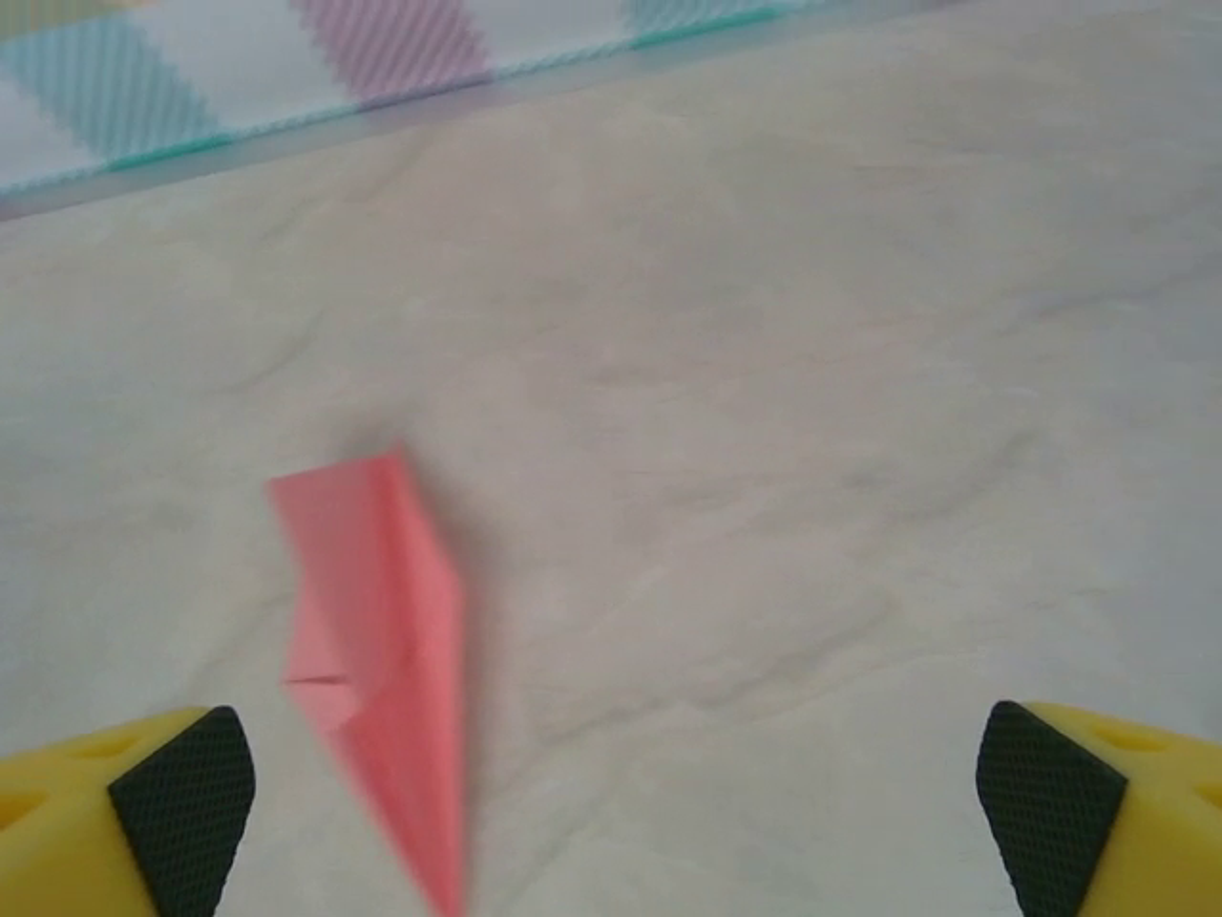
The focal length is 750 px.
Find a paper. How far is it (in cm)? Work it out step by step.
Location: (375, 654)
Opposite edges: (358, 460), (392, 843)
Size in pixels = sqrt((392 - 358)^2 + (843 - 460)^2) = 385 px
Physical size: about 16.3 cm
Distance from the camera = focal length * physical size / size in pixels = 750 * 16.3 / 385 = 31.8 cm
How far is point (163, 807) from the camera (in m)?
0.078
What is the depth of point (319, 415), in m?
0.379
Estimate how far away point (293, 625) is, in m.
0.347
